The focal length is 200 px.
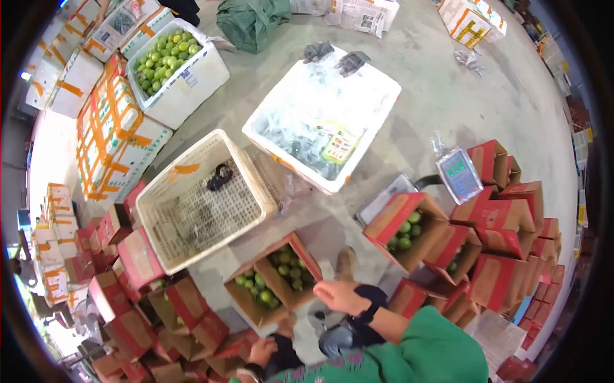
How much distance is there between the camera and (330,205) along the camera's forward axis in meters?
0.981

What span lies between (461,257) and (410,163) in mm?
599

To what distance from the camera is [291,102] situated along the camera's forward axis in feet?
2.517

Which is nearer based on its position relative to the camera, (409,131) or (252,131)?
(252,131)

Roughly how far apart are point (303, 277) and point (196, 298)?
637 millimetres

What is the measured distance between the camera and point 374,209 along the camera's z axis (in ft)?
2.926

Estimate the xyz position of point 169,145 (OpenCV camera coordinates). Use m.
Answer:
(-0.862, -0.272, 1.060)

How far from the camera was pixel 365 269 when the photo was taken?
3.053ft

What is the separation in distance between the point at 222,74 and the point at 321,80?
0.500 metres

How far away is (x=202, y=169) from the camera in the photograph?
908 mm

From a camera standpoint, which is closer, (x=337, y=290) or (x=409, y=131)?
(x=337, y=290)

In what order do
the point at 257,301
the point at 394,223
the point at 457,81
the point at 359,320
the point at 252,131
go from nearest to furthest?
the point at 359,320 < the point at 394,223 < the point at 252,131 < the point at 257,301 < the point at 457,81

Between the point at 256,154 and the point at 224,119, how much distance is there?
301 mm

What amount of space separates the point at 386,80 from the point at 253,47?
2.747 feet

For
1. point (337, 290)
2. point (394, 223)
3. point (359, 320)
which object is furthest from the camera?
point (394, 223)

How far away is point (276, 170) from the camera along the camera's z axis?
3.236ft

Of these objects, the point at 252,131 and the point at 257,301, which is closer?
the point at 252,131

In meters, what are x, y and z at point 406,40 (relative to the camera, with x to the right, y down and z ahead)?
(0.776, -1.081, 0.993)

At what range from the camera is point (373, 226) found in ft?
2.535

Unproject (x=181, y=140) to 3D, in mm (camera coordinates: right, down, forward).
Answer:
(-748, -290, 1042)

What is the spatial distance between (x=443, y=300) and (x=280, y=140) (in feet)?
3.516

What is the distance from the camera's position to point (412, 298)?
2.363 feet

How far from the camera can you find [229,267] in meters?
0.924
